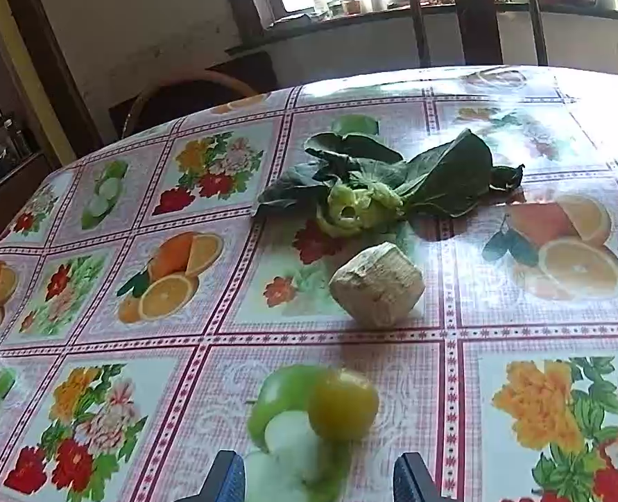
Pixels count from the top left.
> How far is it from the surface at 541,216 over to the surface at 11,353? Measure in centimetres. Roughly is fine. Spell it out.
Forty centimetres
> The surface at 228,45 — depth? Measure in centimetres. Roughly is fine. Spell it out.
One hundred fifty centimetres
> Give me the direct distance from the surface at 228,45 to the surface at 277,151. Measure in centimetres. Roughly is fine. Spell it out.
One hundred thirty-nine centimetres
> Farther one, the surface at 11,353 or the surface at 541,216?
The surface at 11,353
